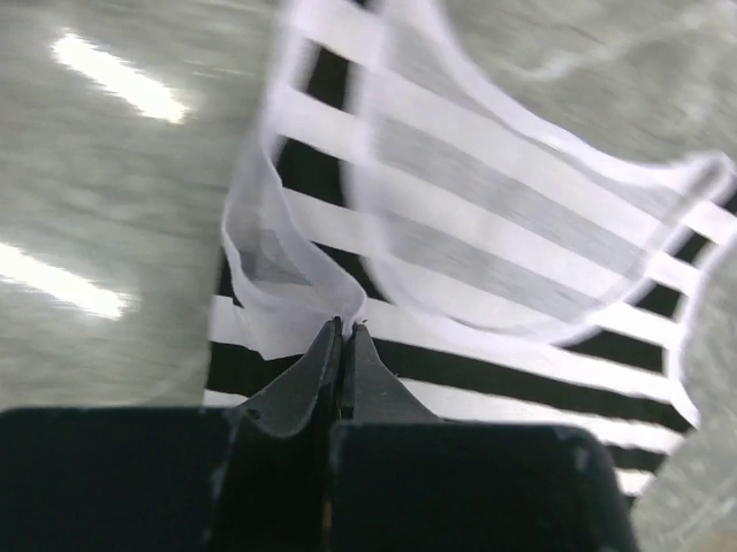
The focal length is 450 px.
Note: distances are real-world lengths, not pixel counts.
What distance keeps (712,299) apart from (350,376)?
12.69 inches

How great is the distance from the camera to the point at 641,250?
274mm

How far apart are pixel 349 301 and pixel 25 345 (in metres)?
0.131

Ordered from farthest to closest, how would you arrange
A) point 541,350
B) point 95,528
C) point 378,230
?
point 541,350 > point 378,230 > point 95,528

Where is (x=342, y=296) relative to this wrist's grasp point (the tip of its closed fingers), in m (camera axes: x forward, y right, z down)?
(0.048, -0.005, -0.010)

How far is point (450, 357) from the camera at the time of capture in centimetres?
24.8

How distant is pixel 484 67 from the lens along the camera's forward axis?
0.209 metres

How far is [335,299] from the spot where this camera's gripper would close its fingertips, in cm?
4.8

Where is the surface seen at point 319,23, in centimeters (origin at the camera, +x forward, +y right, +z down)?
(18.1, -1.9, -10.4)

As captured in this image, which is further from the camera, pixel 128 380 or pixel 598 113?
pixel 598 113

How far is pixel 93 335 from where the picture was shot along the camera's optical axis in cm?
18.4

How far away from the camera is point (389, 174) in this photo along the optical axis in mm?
208

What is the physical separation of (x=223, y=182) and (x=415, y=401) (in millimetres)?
138

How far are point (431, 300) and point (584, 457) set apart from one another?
0.667ft

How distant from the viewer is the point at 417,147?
0.686ft

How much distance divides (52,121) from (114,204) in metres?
0.034

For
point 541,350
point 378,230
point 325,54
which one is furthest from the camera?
point 541,350

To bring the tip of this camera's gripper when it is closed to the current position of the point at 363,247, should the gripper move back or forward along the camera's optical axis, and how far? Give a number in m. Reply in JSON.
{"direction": "forward", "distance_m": 0.064}

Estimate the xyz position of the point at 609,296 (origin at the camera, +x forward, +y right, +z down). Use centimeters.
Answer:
(27.5, 14.9, 1.1)

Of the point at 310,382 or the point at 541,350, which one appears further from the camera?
the point at 541,350

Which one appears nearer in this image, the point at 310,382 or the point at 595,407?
the point at 310,382

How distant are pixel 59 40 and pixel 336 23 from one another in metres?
0.101

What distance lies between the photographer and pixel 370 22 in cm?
18.7

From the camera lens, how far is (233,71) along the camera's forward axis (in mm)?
175

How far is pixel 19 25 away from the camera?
0.150m

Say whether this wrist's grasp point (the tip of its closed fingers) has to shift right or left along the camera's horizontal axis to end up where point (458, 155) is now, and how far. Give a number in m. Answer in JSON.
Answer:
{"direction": "right", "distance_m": 0.050}

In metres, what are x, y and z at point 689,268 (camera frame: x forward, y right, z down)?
(0.293, 0.212, -0.007)
